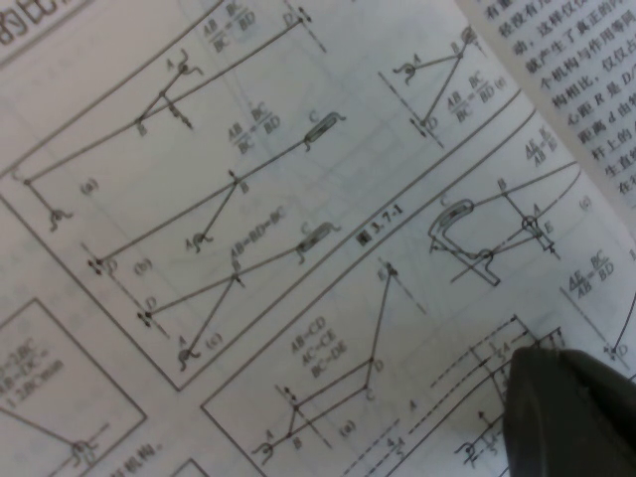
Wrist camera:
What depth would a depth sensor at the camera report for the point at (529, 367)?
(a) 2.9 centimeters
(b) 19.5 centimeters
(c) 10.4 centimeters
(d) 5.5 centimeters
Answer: c
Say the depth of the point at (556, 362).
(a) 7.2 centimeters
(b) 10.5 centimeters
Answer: b
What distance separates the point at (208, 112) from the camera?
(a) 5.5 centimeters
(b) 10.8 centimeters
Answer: b
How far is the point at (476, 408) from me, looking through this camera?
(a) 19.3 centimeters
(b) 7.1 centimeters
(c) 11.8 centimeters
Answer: c
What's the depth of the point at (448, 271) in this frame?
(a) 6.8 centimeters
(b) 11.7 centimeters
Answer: b
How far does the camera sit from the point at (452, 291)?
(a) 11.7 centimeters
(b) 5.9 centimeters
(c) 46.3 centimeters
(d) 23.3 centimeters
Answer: a
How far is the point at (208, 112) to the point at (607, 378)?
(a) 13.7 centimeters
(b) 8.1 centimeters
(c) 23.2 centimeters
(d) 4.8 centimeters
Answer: b
